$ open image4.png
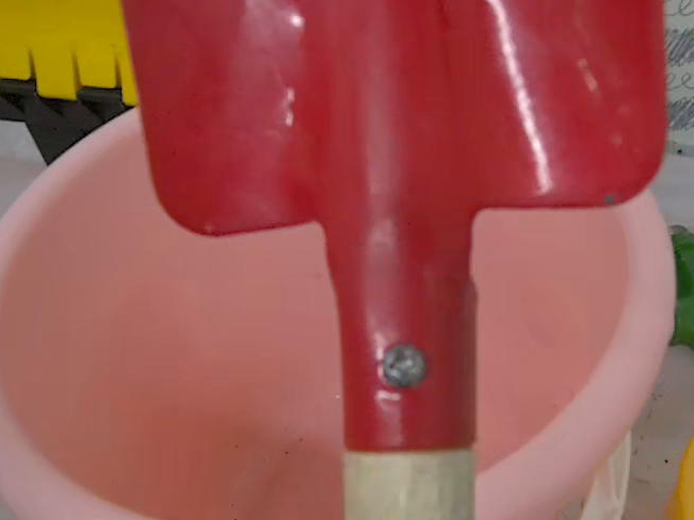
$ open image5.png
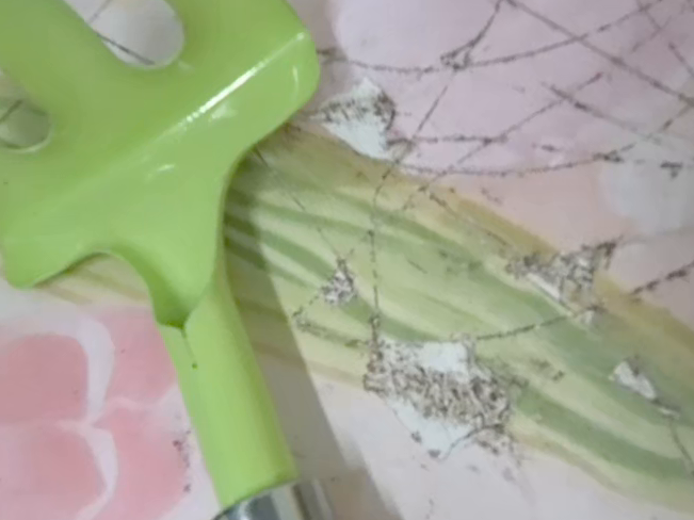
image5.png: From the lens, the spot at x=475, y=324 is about 0.124 metres away.
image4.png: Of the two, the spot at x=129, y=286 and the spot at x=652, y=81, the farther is the spot at x=129, y=286.
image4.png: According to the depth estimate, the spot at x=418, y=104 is 0.087 metres from the camera.
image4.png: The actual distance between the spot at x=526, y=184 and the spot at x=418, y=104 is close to 0.017 metres.
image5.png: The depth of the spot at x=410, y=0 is 0.148 metres.
